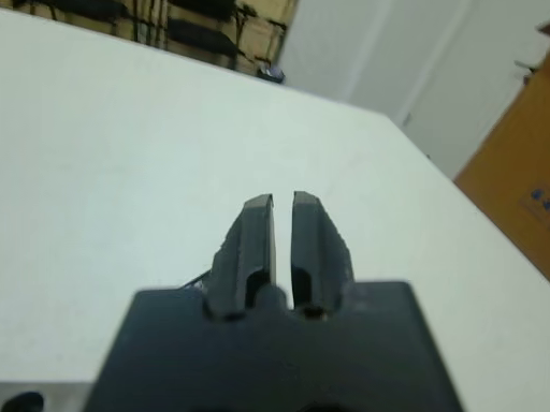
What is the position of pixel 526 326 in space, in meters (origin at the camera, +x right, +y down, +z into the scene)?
(0.231, 0.111, 0.283)

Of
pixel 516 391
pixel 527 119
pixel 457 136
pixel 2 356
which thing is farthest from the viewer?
pixel 457 136

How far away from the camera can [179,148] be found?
34.3 centimetres

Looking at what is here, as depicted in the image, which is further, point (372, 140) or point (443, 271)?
point (372, 140)

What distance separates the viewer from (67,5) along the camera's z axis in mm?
1900

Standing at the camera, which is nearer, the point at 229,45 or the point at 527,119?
the point at 527,119

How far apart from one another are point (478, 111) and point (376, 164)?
211.0 centimetres

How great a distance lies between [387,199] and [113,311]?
0.331m

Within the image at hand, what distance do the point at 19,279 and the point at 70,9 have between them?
236.7 centimetres

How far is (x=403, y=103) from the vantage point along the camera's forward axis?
8.862ft

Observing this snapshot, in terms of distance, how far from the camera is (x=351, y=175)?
1.398 ft

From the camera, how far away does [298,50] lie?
8.131 feet

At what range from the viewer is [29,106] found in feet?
1.040

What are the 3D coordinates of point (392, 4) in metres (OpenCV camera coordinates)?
(0.835, -1.429, 2.268)

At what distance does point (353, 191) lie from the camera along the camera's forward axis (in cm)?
39.0

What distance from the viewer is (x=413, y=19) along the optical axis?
2326 mm

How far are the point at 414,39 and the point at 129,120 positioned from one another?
8.676 ft

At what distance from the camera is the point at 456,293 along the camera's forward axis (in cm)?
29.0

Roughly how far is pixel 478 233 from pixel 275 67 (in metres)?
2.515

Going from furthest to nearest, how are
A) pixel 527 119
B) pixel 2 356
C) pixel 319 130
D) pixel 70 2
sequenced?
pixel 70 2
pixel 527 119
pixel 319 130
pixel 2 356

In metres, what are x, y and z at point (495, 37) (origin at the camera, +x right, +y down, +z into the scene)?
(1.457, -1.117, 2.077)

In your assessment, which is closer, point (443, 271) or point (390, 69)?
point (443, 271)

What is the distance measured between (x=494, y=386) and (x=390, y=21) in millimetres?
2667
